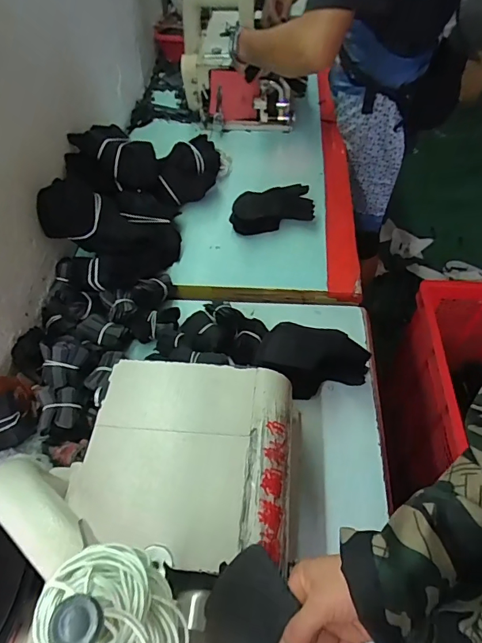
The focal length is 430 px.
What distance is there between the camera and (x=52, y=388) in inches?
24.11

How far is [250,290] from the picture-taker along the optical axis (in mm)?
780

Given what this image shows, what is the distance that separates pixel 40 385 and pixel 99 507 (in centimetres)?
26.9

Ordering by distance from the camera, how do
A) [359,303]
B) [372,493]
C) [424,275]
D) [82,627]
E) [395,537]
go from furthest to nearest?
[424,275]
[359,303]
[372,493]
[395,537]
[82,627]

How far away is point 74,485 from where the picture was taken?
44.4 cm

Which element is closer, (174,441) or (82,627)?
(82,627)

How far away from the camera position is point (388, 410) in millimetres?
1166

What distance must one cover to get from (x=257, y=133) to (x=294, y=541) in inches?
36.41

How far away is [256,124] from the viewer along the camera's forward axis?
1099 millimetres

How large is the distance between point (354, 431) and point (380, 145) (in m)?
0.702

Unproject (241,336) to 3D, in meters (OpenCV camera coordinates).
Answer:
(0.000, 0.024, 0.693)

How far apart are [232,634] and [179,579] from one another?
64 mm

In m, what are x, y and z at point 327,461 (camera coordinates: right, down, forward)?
(0.121, 0.195, 0.599)

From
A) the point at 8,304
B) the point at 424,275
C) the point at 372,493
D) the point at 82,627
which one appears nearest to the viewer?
the point at 82,627

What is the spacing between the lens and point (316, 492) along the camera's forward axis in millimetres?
576

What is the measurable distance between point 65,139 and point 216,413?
608 millimetres

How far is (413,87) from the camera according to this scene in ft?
3.044

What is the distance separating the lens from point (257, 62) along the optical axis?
0.909 metres

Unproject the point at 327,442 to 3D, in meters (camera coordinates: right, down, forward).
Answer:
(0.123, 0.172, 0.614)

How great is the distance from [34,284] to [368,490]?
595 millimetres

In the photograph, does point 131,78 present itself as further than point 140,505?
Yes

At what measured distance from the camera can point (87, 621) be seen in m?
0.185

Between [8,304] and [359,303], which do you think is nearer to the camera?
[8,304]
